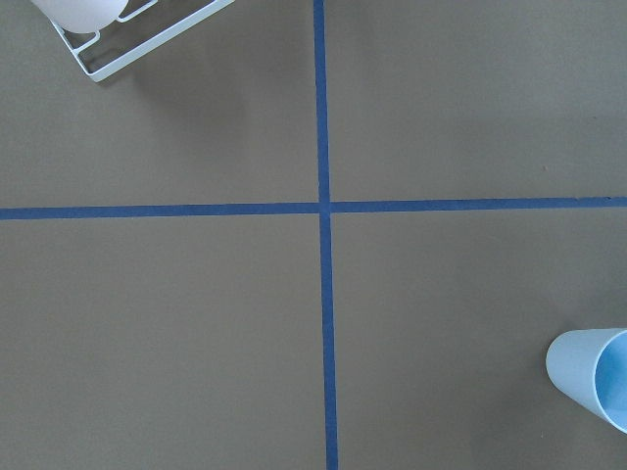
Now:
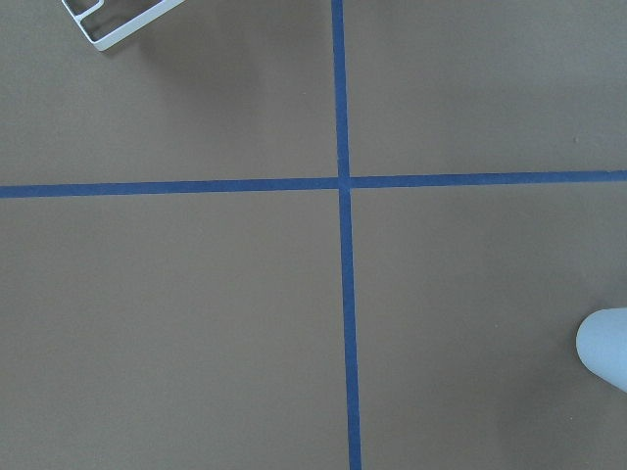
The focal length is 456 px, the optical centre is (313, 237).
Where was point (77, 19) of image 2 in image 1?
[75, 52]
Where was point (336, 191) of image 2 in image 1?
[317, 215]
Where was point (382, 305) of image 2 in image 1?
[360, 324]
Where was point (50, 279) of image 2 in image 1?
[43, 297]
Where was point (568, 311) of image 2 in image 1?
[538, 332]
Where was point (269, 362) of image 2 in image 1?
[251, 379]
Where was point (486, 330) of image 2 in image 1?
[459, 349]
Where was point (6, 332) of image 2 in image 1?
[0, 348]
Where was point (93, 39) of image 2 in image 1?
[89, 71]
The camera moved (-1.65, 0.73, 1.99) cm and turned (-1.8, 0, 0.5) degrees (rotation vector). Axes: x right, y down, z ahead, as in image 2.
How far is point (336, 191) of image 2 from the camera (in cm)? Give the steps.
In image 1: (317, 215)
Lens distortion: small
With the camera's turn undone = (317, 215) rotated by (1.8, 0, -0.5) degrees = (317, 201)
Disparity in x = 317 - 336 = -19 px
Pixels from centre = 317 - 313 = 4 px
Depth = (focal length * move right - pixels from centre * move ahead) / disparity = (456 * (-1.65) - 4 * 1.99) / (-19) = (-752.4 - 7.96) / (-19) = -760.36 / (-19) = 40.0 cm
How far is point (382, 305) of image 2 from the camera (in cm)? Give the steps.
In image 1: (360, 324)
Lens distortion: small
With the camera's turn undone = (360, 324) rotated by (1.8, 0, -0.5) degrees = (360, 309)
Disparity in x = 360 - 382 = -22 px
Pixels from centre = 360 - 313 = 47 px
Depth = (focal length * move right - pixels from centre * move ahead) / disparity = (456 * (-1.65) - 47 * 1.99) / (-22) = (-752.4 - 93.53) / (-22) = -845.93 / (-22) = 38.5 cm
